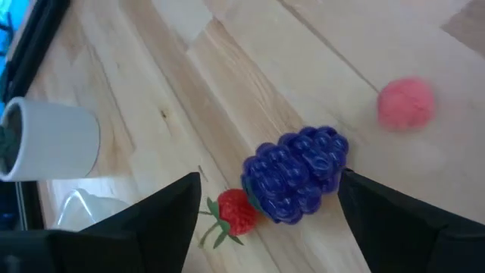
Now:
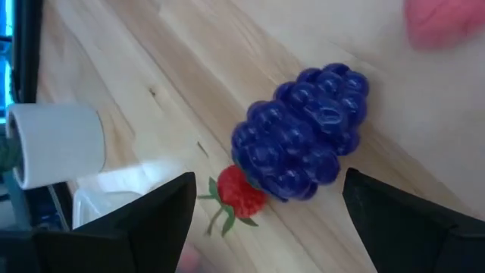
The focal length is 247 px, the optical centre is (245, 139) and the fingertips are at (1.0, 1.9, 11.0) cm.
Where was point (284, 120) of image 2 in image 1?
[288, 160]
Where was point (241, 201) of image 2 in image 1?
[237, 219]
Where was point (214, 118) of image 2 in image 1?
[219, 148]
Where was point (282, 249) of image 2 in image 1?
[259, 269]
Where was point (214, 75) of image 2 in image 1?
[225, 112]
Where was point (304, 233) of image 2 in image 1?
[280, 256]
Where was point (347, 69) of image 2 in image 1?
[335, 132]
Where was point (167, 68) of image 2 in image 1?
[184, 98]
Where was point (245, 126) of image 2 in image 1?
[258, 160]
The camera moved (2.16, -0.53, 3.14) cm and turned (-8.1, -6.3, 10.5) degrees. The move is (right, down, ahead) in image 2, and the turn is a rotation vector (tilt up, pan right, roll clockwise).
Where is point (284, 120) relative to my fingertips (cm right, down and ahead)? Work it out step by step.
In image 1: (288, 160)
Lens distortion: small
Without the rotation = (288, 160) rotated by (8.1, 6.3, -10.5) degrees = (317, 114)
Parallax in x = 317 − 284 = 33 px
Pixels from centre = 317 − 245 = 72 px
Depth = (focal length × move right − pixels from centre × move ahead) / parallax = (247 × 2.16 − 72 × 3.14) / 33 = (533.52 − 226.08) / 33 = 307.44 / 33 = 9.3 cm
Right of the camera = (x − centre x) × depth / focal length = (284 − 245) × 9.3 / 247 = 1.5 cm
Down from the camera = (y − centre y) × depth / focal length = (120 − 139) × 9.3 / 247 = -0.7 cm
Offset = (right, down, depth) − fingertips = (1.5, -0.7, 9.3) − (1.0, 1.9, 11.0) = (0.5, -2.6, -1.7) cm
Between the fingers? no
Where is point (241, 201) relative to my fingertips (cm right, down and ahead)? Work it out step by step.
In image 1: (237, 219)
Lens distortion: small
Without the rotation = (237, 219) rotated by (8.1, 6.3, -10.5) degrees = (275, 180)
Parallax in x = 275 − 241 = 34 px
Pixels from centre = 275 − 245 = 30 px
Depth = (focal length × move right − pixels from centre × move ahead) / parallax = (247 × 2.16 − 30 × 3.14) / 34 = (533.52 − 94.2) / 34 = 439.32 / 34 = 12.9 cm
Right of the camera = (x − centre x) × depth / focal length = (241 − 245) × 12.9 / 247 = -0.2 cm
Down from the camera = (y − centre y) × depth / focal length = (201 − 139) × 12.9 / 247 = 3.2 cm
Offset = (right, down, depth) − fingertips = (-0.2, 3.2, 12.9) − (1.0, 1.9, 11.0) = (-1.2, 1.3, 1.9) cm
Between the fingers? no
